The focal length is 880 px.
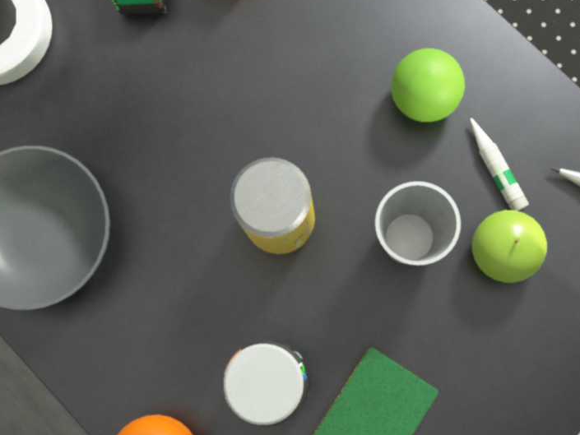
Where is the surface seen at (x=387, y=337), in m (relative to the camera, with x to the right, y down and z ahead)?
(0.089, 0.110, 0.809)

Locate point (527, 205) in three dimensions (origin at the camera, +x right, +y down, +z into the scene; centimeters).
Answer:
(22.1, -1.1, 82.2)

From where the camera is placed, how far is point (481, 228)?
779 mm

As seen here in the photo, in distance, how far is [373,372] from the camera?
2.558 feet

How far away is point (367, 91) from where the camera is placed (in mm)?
848

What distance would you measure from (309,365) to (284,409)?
137 mm

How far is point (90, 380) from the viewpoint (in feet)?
2.68

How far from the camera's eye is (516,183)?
0.81 metres

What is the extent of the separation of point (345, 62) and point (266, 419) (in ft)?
1.18

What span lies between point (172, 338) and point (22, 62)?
300 mm

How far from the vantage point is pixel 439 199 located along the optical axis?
750 mm

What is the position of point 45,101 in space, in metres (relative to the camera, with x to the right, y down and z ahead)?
(-0.240, -0.114, 0.863)

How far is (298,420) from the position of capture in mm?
802

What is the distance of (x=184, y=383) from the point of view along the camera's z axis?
0.81m

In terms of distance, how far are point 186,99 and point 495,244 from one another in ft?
1.06

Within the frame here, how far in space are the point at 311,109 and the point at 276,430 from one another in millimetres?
303

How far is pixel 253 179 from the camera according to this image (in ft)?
2.35

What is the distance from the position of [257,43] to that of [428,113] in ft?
0.61
